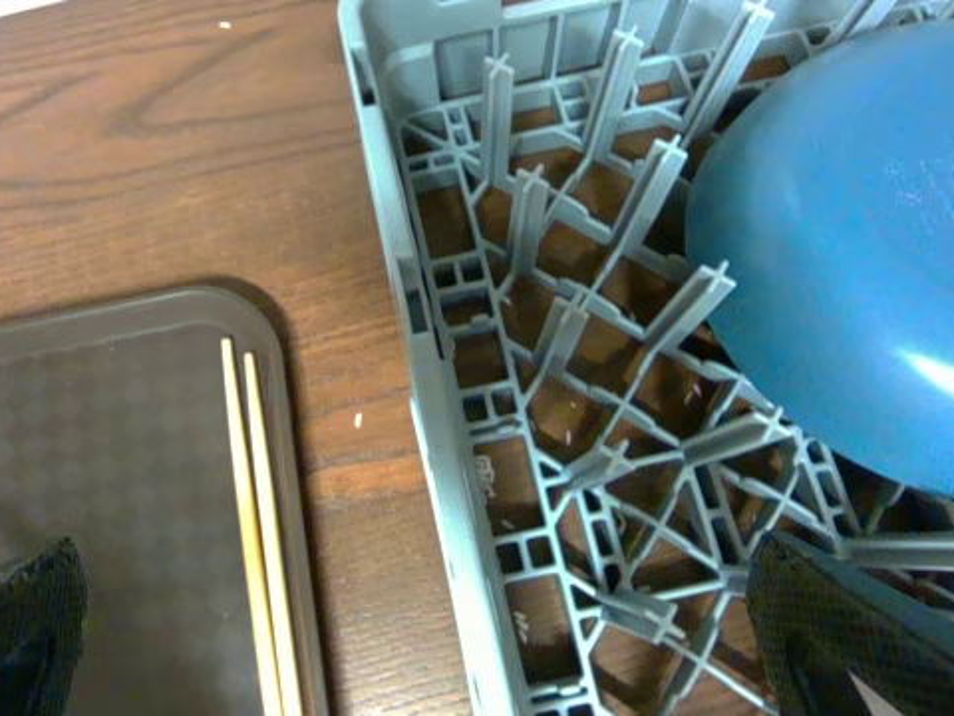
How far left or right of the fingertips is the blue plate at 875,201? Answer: That's 15.5 cm to the right.
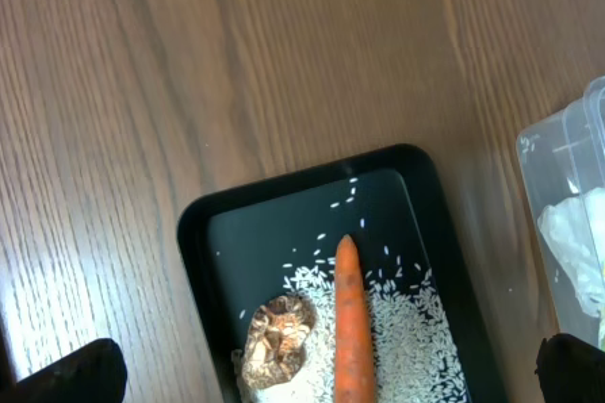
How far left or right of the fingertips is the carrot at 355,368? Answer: That's 1.6 cm to the right.
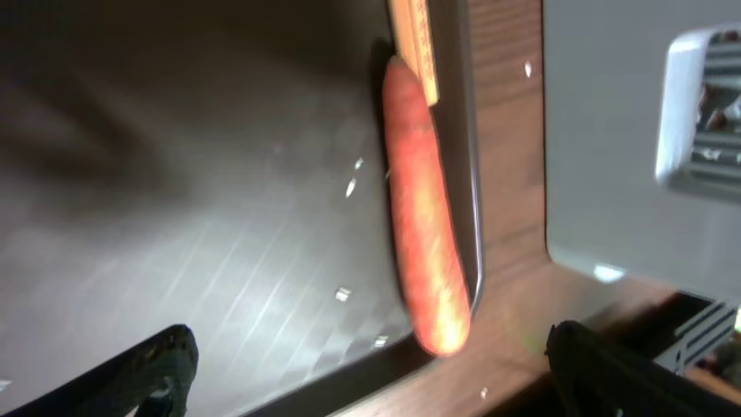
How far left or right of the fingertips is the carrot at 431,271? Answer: That's 2.6 cm to the right.
